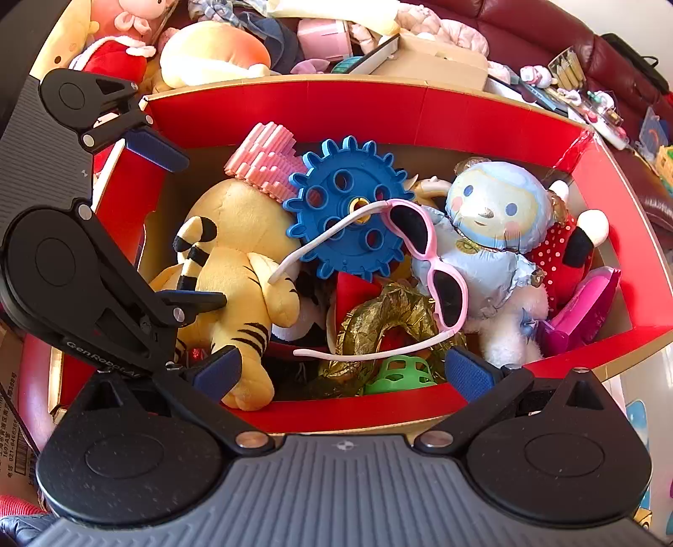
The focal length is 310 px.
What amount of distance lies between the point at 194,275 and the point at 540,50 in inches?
63.73

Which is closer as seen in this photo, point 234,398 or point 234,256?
point 234,398

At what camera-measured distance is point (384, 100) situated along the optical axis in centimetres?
24.7

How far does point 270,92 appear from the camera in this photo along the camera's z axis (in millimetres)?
226

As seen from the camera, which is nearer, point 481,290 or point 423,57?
point 481,290

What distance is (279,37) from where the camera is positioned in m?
0.572

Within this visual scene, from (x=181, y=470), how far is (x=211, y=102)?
0.880 ft

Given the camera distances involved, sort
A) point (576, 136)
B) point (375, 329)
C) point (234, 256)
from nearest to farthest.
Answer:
point (234, 256)
point (375, 329)
point (576, 136)

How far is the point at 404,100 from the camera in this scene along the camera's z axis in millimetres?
248

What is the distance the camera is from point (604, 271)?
0.208 metres

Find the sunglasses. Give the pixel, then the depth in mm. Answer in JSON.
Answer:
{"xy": [425, 253], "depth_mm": 240}

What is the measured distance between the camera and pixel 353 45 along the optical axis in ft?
2.250

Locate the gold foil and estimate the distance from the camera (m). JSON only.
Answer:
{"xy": [383, 323], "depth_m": 0.225}

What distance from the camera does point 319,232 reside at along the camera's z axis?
232 mm

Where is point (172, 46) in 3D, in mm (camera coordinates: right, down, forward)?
(-285, -372, 357)

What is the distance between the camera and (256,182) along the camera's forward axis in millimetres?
215

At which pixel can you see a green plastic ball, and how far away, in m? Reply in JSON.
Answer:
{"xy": [400, 370], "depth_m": 0.208}

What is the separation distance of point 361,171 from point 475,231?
104 mm

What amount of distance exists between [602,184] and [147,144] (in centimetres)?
42.9

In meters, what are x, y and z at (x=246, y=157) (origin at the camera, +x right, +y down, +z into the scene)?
(-0.075, -0.088, 0.220)
